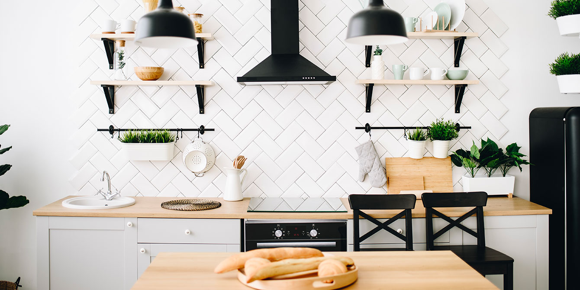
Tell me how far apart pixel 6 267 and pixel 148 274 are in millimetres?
2493

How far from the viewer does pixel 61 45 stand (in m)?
3.21

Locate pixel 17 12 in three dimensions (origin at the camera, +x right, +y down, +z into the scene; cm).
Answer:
(-208, -101, 321)

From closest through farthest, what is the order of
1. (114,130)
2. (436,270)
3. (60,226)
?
(436,270)
(60,226)
(114,130)

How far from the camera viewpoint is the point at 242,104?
321 cm

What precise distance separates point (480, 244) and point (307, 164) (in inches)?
51.4

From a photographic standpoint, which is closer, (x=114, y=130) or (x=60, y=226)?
(x=60, y=226)

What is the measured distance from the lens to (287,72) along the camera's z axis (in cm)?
281

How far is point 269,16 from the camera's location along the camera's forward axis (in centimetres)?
318

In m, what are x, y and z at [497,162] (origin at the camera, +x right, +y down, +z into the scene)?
(1.54, 0.13, 3.10)

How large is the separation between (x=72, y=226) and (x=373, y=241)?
6.41 ft

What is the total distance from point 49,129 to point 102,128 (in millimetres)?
410

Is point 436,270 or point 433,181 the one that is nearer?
point 436,270

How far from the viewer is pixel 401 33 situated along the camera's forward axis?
5.32 feet

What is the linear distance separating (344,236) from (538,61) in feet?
6.86

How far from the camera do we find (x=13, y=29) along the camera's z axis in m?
3.21

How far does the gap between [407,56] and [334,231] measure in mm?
1473

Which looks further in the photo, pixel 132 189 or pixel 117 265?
pixel 132 189

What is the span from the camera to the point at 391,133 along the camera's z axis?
128 inches

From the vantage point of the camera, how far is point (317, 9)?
318 centimetres

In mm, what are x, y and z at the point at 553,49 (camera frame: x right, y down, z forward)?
(2052, -740, 3271)

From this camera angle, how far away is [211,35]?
299 centimetres

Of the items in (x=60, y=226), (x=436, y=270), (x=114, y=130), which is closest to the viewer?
(x=436, y=270)
